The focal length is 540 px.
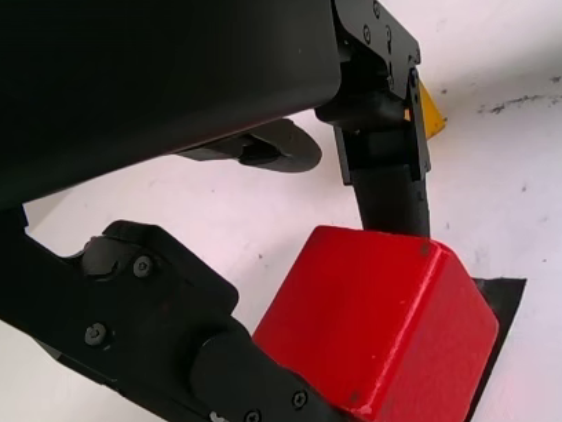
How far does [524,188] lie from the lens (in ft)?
0.710

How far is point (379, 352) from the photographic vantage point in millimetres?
128

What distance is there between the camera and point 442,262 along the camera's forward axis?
0.450 feet

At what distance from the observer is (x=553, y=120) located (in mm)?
236

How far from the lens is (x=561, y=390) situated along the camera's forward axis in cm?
15.4

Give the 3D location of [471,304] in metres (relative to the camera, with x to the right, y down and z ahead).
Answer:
(0.054, 0.026, 0.150)

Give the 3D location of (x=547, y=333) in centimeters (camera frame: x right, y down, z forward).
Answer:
(8.5, 3.9, 16.9)

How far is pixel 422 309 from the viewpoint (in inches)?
5.20

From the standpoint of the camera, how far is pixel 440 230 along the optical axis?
228mm

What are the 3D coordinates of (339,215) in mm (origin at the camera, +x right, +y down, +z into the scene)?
(29, 2, 269)

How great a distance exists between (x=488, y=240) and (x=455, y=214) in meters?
0.024

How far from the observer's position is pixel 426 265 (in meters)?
0.136

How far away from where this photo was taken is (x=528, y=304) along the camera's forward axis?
0.179m
